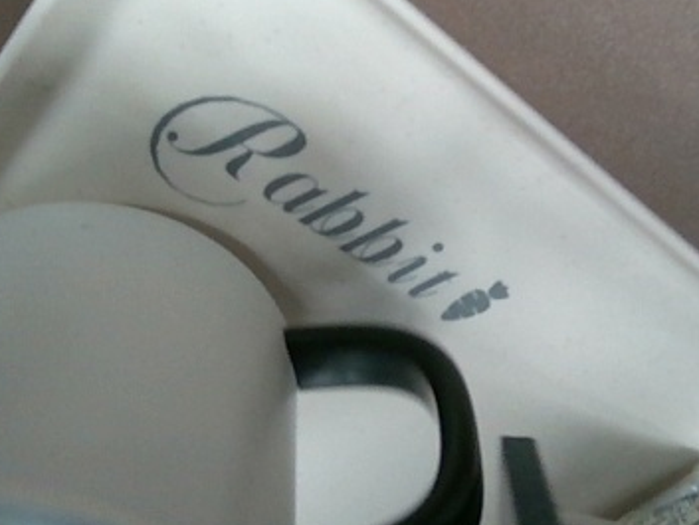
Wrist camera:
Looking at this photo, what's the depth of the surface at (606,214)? 16.8 cm
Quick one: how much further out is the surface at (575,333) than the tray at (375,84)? 3.3 cm
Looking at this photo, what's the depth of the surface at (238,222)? 16.8 cm
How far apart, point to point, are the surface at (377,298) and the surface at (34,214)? 7.4 cm
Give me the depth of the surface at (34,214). 15.2 cm
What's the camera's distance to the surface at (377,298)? 17.9 cm
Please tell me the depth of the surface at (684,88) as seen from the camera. 15.7 cm
